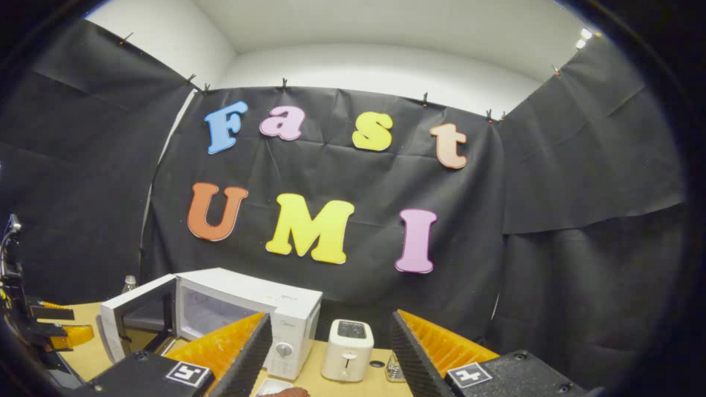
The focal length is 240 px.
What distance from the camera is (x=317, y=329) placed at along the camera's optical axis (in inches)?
33.57

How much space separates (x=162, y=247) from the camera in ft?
2.864

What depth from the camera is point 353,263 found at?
37.52 inches

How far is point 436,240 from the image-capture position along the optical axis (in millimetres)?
962

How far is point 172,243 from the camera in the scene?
877 mm

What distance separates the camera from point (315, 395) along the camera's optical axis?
385mm

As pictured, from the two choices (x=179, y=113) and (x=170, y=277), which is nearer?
(x=170, y=277)

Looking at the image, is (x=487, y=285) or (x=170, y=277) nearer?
(x=170, y=277)

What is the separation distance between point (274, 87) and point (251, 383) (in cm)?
147.7

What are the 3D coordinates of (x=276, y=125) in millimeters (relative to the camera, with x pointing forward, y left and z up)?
(1127, 384, 436)

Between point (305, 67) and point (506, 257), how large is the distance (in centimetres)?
175.3

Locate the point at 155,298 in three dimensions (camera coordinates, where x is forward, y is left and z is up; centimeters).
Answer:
(40.2, 51.4, -28.6)

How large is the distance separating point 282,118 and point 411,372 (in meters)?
1.268

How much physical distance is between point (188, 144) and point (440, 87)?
152.1cm

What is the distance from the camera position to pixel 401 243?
0.972 meters

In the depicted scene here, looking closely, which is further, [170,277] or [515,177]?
[515,177]

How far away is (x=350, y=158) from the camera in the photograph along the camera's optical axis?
1.089m

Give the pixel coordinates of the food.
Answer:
(286,396)
